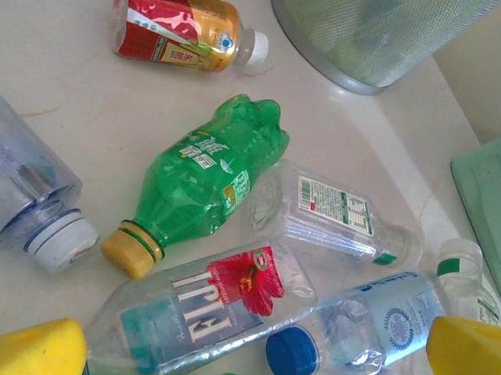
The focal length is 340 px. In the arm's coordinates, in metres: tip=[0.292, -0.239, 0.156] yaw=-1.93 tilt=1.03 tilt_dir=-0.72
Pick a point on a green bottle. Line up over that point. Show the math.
Green bottle: pixel (206, 178)
Where the gripper would land: (162, 357)
Error right in the picture ~ 0.014 m
Error up in the picture ~ 0.099 m
Picture right, in the arm's axes = (cos(yaw), sin(yaw)) = (cos(-1.93), sin(-1.93)) = (-0.352, -0.936)
Picture up, in the arm's axes = (-sin(yaw), cos(yaw)) = (0.936, -0.352)
Move = error right * picture right + error up * picture up = 0.014 * (-0.352, -0.936) + 0.099 * (0.936, -0.352) = (0.088, -0.048) m
Goal = tip + move = (0.292, -0.239) + (0.088, -0.048) = (0.380, -0.287) m
Length of the move = sqrt(0.088**2 + (-0.048)**2) = 0.100 m
Lined up already (within 0.02 m)? 0.100 >= 0.02, so no
